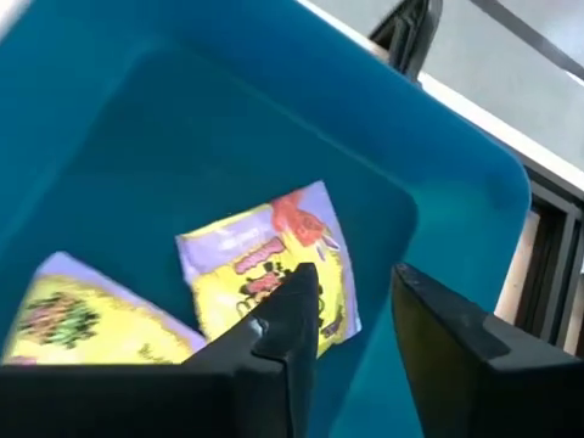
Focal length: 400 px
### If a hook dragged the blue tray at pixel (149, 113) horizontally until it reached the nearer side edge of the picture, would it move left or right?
left

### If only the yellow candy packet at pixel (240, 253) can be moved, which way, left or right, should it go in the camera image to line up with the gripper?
right

